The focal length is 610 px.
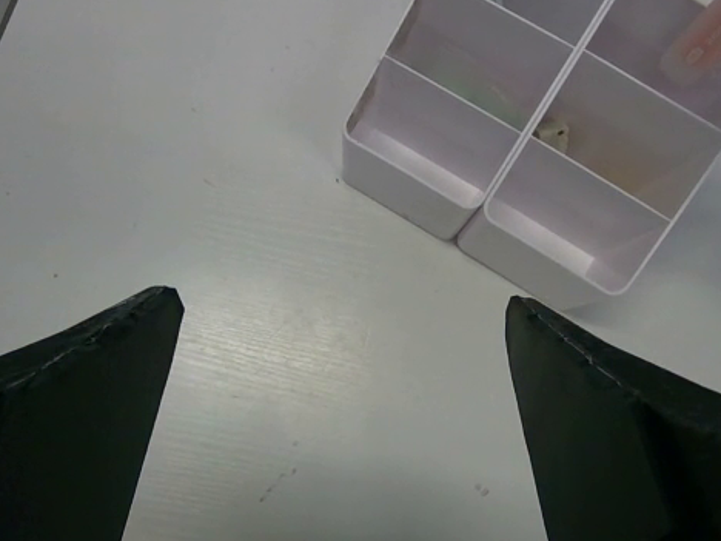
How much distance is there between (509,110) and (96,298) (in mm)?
301

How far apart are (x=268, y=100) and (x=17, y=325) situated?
8.78 inches

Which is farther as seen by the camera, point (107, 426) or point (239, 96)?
point (239, 96)

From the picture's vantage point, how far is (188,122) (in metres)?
0.423

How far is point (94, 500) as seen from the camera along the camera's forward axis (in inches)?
4.30

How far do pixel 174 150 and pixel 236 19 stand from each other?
114mm

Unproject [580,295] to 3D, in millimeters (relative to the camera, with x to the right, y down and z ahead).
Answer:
(134, 15, 368)

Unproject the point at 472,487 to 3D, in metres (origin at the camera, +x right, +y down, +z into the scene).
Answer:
(0.069, 0.134, 0.379)

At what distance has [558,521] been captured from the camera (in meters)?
0.111

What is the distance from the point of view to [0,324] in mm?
384

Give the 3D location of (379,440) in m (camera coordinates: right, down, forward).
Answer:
(0.012, 0.105, 0.382)

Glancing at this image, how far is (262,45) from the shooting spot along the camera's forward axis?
1.446 ft

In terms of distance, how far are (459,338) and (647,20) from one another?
22.2cm

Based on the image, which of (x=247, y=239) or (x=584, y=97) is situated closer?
(x=584, y=97)

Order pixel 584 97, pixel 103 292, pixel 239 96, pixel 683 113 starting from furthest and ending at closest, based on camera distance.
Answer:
pixel 239 96, pixel 103 292, pixel 584 97, pixel 683 113

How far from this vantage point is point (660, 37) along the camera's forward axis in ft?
1.126

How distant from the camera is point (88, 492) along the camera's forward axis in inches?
4.19

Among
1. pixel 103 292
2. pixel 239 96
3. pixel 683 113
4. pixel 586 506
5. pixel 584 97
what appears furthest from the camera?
pixel 239 96

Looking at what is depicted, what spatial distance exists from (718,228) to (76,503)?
0.453 m

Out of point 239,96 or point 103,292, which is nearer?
point 103,292

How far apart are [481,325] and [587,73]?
17.0 cm

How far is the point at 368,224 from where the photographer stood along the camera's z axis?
41.4 cm

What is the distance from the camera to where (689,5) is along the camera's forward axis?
317 mm
